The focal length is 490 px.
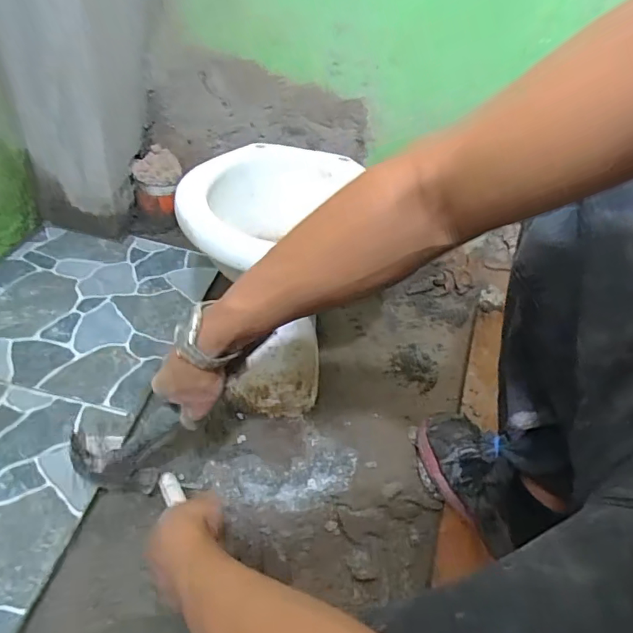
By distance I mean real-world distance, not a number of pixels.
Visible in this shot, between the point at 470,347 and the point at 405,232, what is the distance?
24.67 inches

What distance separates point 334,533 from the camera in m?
0.61

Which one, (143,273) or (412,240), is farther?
(143,273)

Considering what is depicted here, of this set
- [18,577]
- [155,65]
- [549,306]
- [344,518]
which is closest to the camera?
[549,306]

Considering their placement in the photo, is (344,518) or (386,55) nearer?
(344,518)

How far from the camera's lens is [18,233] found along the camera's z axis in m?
0.89

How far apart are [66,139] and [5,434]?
52.2 cm

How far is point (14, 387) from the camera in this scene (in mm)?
678

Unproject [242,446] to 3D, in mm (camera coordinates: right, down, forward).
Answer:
(-100, 174, 663)

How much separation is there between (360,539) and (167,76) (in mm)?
843

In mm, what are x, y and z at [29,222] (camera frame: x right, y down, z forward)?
(-528, -173, 910)

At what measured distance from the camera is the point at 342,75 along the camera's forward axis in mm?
853

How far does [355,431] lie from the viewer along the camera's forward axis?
28.48 inches

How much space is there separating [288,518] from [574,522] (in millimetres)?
365

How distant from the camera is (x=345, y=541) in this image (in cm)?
60.7

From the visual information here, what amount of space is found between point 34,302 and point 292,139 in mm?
544

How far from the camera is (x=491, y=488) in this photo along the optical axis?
55.2 cm

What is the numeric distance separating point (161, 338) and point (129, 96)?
462 mm

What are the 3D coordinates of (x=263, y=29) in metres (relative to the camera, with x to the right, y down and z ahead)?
(-0.090, -0.483, 0.829)

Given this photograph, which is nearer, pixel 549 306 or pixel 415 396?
pixel 549 306

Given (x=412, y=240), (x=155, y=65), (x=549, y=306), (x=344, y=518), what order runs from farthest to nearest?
(x=155, y=65), (x=344, y=518), (x=549, y=306), (x=412, y=240)

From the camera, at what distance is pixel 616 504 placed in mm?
343

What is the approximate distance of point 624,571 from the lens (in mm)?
304
